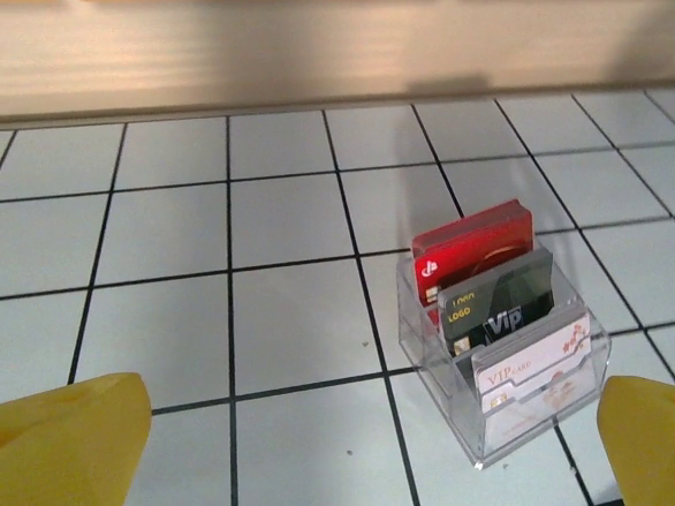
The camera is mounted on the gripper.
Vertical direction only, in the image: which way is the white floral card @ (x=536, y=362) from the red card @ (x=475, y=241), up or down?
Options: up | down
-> down
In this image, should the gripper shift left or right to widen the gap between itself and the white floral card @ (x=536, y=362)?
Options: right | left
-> left
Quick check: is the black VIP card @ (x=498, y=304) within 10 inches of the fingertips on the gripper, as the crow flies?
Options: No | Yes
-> Yes
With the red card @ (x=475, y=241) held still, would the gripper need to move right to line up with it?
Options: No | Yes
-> Yes
